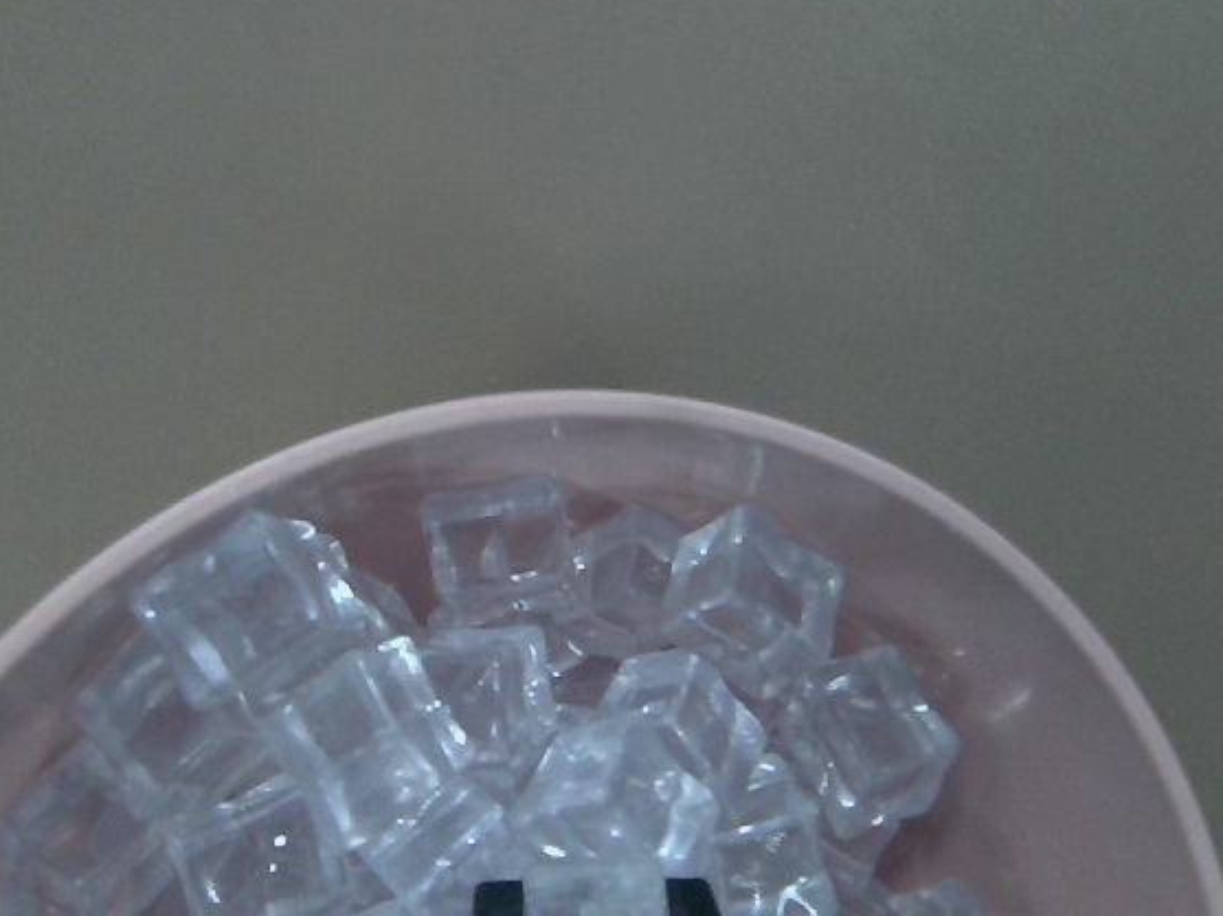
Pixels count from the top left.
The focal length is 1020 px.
the ice at column 864, row 741 how wide
Report lengths in cm.
Answer:
2.6 centimetres
For this image, determine the depth of the ice at column 864, row 741. Report lengths in cm.
Answer:
18.3 centimetres
